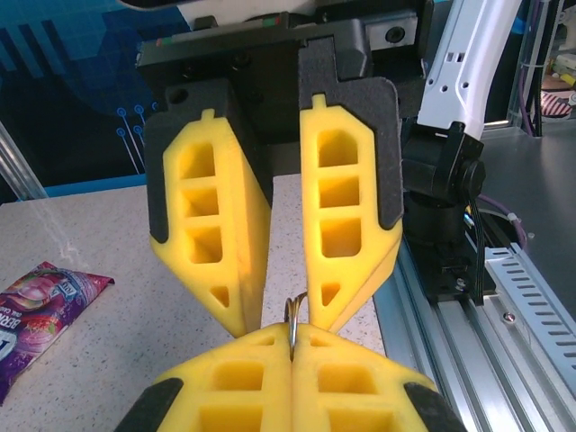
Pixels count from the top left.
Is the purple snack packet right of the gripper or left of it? left
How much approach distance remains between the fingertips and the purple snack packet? 25.3 cm
